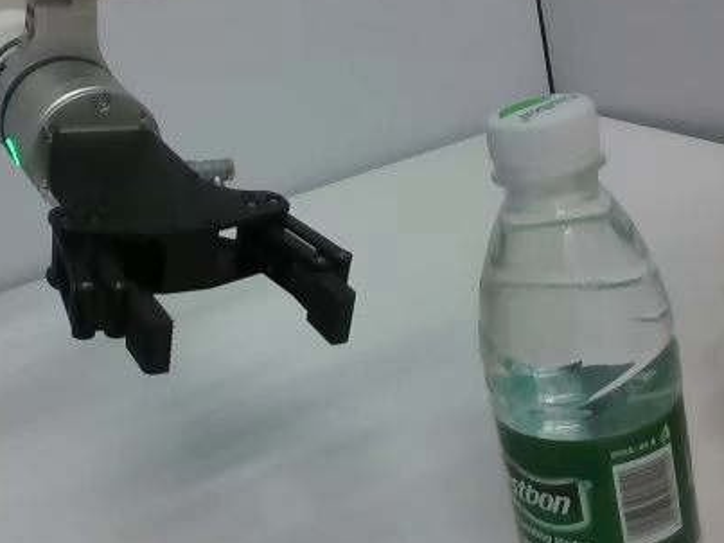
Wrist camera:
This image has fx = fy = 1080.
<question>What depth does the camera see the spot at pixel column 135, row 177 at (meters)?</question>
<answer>It's about 0.405 m away.</answer>
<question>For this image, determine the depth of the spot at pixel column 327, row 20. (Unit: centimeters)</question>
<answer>Roughly 91.1 cm.</answer>
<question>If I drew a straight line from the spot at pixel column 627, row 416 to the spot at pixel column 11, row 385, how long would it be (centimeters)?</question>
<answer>The distance is about 44.9 cm.</answer>
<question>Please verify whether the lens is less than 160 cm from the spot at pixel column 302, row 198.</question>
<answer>yes</answer>
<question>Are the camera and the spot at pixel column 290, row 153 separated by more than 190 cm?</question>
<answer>no</answer>
